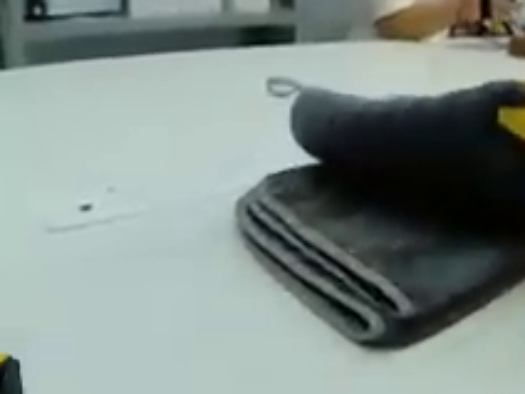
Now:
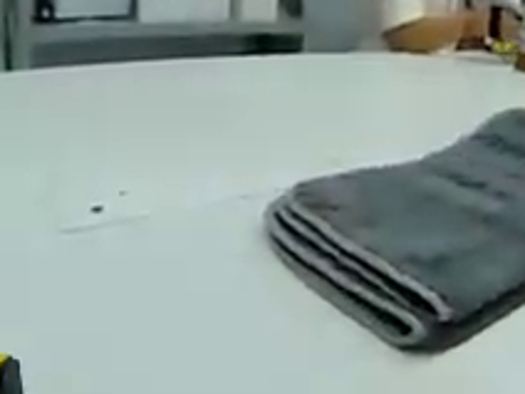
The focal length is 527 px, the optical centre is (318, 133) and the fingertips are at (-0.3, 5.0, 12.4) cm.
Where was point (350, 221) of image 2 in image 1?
[317, 214]
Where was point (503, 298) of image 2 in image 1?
[469, 294]
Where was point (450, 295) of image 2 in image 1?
[413, 290]
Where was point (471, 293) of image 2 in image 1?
[435, 288]
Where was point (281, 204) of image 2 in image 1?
[251, 197]
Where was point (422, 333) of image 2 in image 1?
[381, 329]
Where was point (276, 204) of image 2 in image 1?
[246, 198]
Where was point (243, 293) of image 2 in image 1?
[214, 289]
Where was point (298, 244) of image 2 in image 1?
[267, 238]
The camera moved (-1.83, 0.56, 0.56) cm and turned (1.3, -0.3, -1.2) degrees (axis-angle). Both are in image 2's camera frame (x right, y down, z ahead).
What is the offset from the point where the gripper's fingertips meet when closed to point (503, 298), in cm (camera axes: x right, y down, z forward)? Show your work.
Match in image 1: (469, 294)
Lens distortion: too large to triangulate
Depth ≈ 28.3 cm
Right of the camera ≈ 10.8 cm
Down from the camera ≈ 9.7 cm
From the fingertips = (right, down, depth) − fingertips = (10.8, 9.7, 28.3) − (-0.3, 5.0, 12.4) = (11.1, 4.7, 15.9) cm
Between the fingers? no
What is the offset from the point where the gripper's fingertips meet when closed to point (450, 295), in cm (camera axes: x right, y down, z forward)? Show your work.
Match in image 1: (413, 290)
Lens distortion: too large to triangulate
Depth ≈ 25.6 cm
Right of the camera ≈ 6.8 cm
Down from the camera ≈ 8.3 cm
From the fingertips = (right, down, depth) − fingertips = (6.8, 8.3, 25.6) − (-0.3, 5.0, 12.4) = (7.1, 3.3, 13.2) cm
Between the fingers? no
